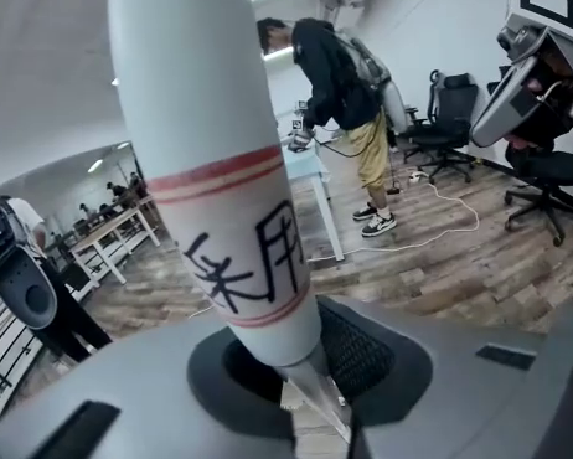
Point 466,137 vs point 372,50, which is nearer the lens? Point 466,137.
Point 449,280 vs point 407,254, which is nearer the lens? Point 449,280.
Point 393,57 vs point 326,220, which is nearer the lens? Point 326,220.
Point 368,245 is how far from the camera (centimeters)? 129.9 cm.
Using depth, how far is point 466,137 from point 449,280 (centimeters)? 149.4 cm.
How far would I have to move to get from point 368,245 to point 372,50 in a straight line (centimeters)? 418.0 cm.
